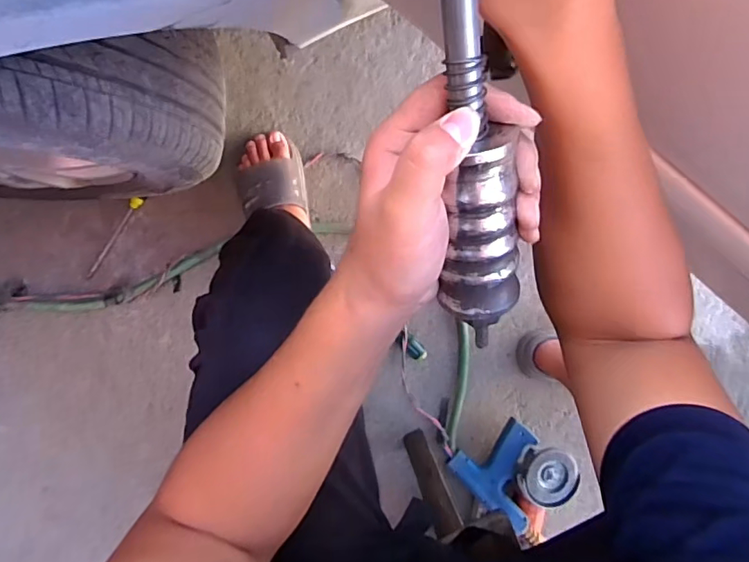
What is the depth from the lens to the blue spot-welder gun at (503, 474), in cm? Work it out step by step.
Opposite edges: (453, 452), (526, 533)
Physical size across the view ≈ 19.3 cm
Size in pixels = sqrt((526 - 453)^2 + (533 - 452)^2) = 109 px
Focal length ≈ 520 px
Distance = focal length * physical size / size in pixels = 520 * 19.3 / 109 = 92.1 cm
